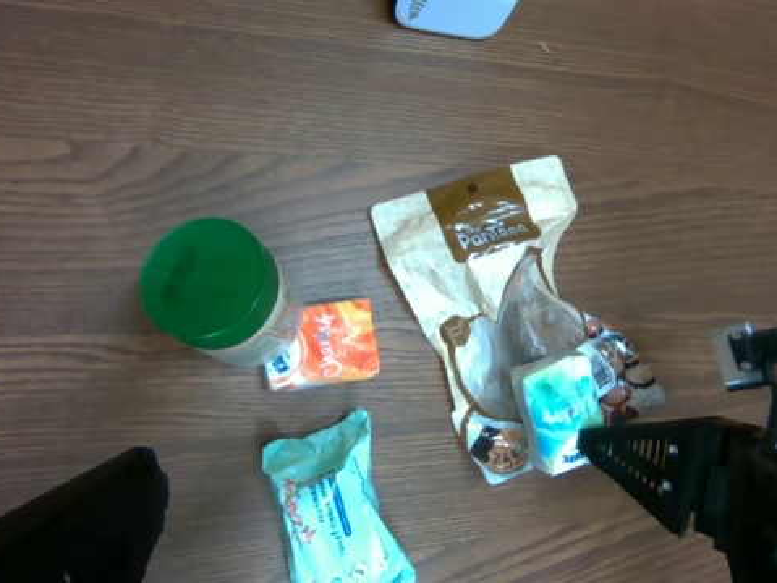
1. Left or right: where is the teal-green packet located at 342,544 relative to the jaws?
left
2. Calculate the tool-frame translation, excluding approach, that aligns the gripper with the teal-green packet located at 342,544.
5.0 centimetres to the left, 21.9 centimetres down
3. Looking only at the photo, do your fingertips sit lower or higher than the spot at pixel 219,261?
lower
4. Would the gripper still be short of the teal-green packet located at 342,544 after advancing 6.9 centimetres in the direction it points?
yes
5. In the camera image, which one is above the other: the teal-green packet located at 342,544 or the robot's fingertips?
the robot's fingertips
